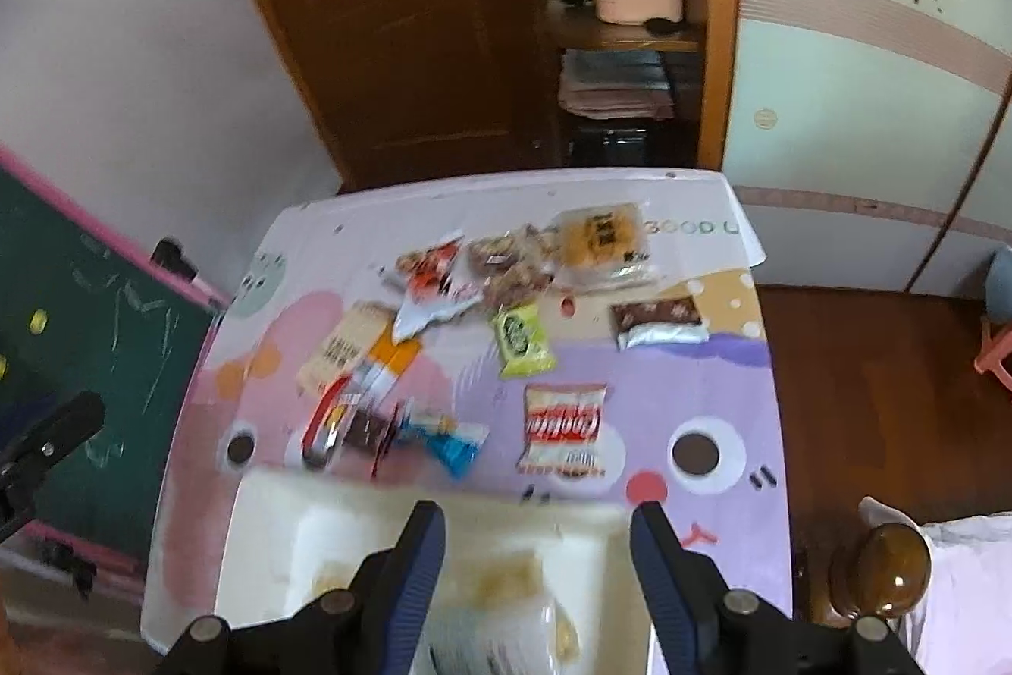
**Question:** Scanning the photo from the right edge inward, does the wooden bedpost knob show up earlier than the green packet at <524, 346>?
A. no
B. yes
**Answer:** B

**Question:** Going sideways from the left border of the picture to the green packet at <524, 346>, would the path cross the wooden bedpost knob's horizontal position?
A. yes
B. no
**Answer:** B

